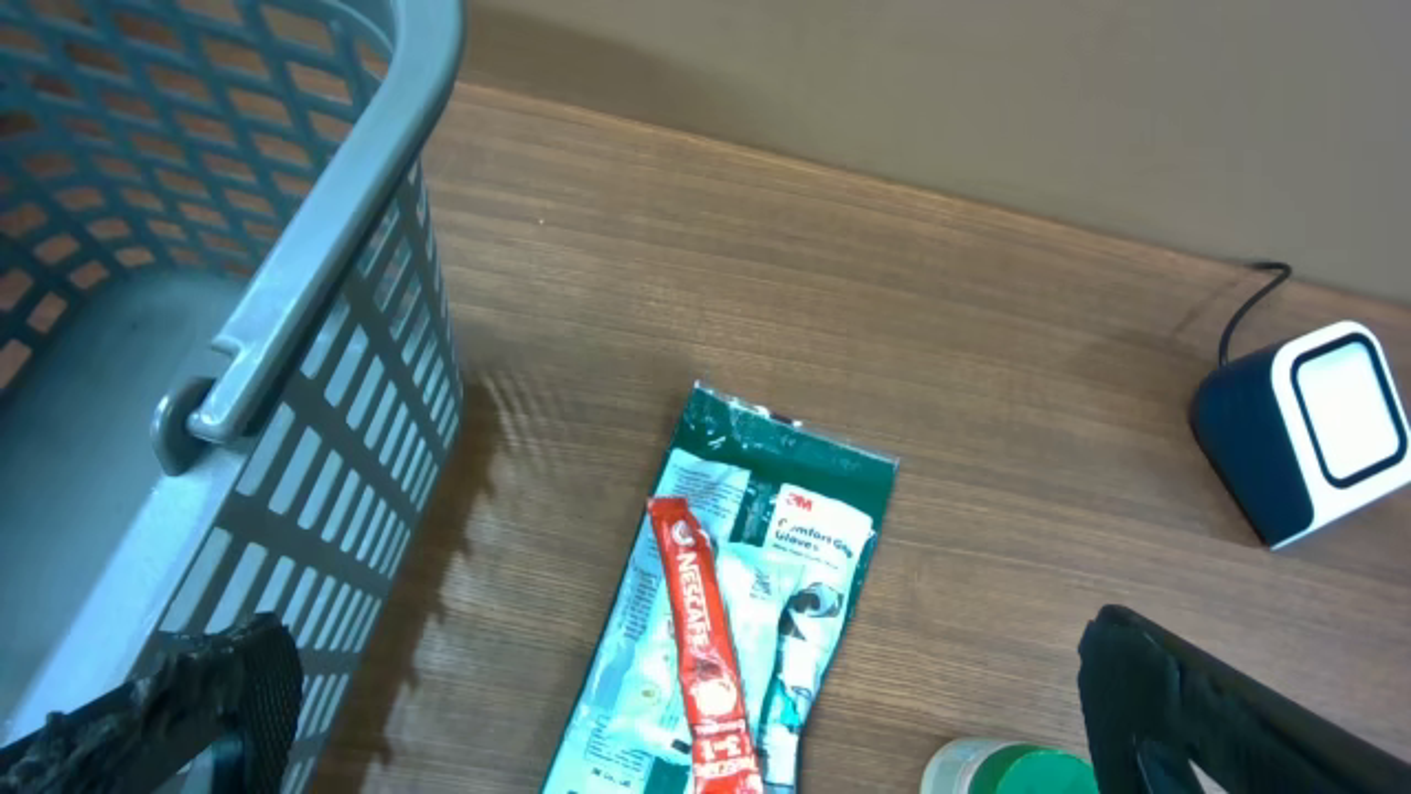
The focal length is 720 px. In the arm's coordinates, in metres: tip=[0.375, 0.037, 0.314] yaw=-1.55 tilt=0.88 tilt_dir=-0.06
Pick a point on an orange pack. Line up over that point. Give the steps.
Orange pack: pixel (722, 746)
Spot straight below the gripper: (647, 698)
Offset right in the picture ~ 0.037 m
Offset up in the picture ~ -0.022 m
Picture right, in the arm's axes = (cos(yaw), sin(yaw)) = (cos(-1.55), sin(-1.55)) = (0.021, -1.000)
Picture up, in the arm's axes = (-sin(yaw), cos(yaw)) = (1.000, 0.021)
Move = offset right * picture right + offset up * picture up = 0.037 * (0.021, -1.000) + (-0.022) * (1.000, 0.021) = (-0.021, -0.037) m
Goal = tip + move = (0.375, 0.037) + (-0.021, -0.037) = (0.354, 0.000) m
Length of the move = sqrt((-0.021)**2 + (-0.037)**2) = 0.043 m
Lined up to begin with (within 0.02 m)? 0.043 >= 0.02, so no
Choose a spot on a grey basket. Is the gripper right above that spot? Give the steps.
Grey basket: pixel (232, 376)
Spot straight below the gripper: (647, 698)
Offset right in the picture ~ -0.100 m
Offset up in the picture ~ 0.059 m
Picture right, in the arm's axes = (cos(yaw), sin(yaw)) = (cos(-1.55), sin(-1.55)) = (0.021, -1.000)
Picture up, in the arm's axes = (-sin(yaw), cos(yaw)) = (1.000, 0.021)
Move = offset right * picture right + offset up * picture up = -0.100 * (0.021, -1.000) + 0.059 * (1.000, 0.021) = (0.057, 0.101) m
Goal = tip + move = (0.375, 0.037) + (0.057, 0.101) = (0.432, 0.138) m
Length of the move = sqrt(0.057**2 + 0.101**2) = 0.116 m
Lined up (within 0.02 m)? 0.116 >= 0.02, so no
